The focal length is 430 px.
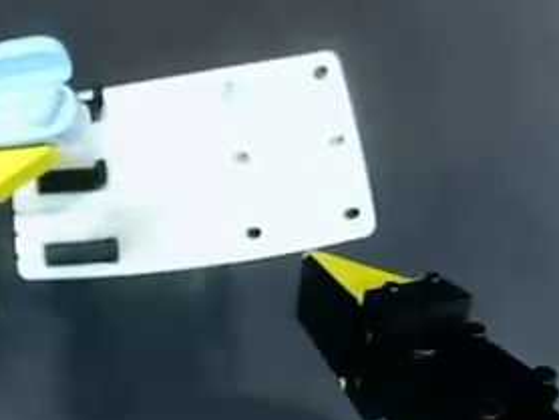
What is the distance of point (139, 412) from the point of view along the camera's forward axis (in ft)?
1.057

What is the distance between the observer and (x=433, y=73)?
1.227ft

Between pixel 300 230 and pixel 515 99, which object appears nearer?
pixel 300 230

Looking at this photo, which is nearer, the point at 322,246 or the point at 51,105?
the point at 51,105

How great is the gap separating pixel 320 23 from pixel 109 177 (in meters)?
0.233

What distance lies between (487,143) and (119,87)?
34.5 cm

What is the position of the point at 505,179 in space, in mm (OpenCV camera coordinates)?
(224, -15, 376)

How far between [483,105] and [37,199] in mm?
419

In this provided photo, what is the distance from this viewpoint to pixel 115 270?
0.323 meters

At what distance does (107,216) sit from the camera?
32.4cm

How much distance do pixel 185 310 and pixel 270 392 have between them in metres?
0.102

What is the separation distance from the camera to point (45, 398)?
1.020 ft

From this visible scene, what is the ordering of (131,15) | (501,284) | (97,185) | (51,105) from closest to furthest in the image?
(51,105) → (97,185) → (131,15) → (501,284)

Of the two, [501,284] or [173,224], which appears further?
[501,284]

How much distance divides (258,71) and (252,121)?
0.145ft

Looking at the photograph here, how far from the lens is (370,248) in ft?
1.165

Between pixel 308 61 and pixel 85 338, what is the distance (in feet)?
0.988

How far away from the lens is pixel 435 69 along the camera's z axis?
0.375 metres

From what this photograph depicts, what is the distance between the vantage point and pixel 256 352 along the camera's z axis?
33.9 cm

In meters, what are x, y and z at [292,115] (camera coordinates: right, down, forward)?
(0.012, -0.077, 0.346)

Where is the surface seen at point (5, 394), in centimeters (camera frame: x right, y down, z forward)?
(-22.7, 18.6, 30.5)

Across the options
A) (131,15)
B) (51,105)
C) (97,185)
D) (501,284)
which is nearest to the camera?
(51,105)

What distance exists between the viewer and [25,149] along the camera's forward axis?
0.155 m
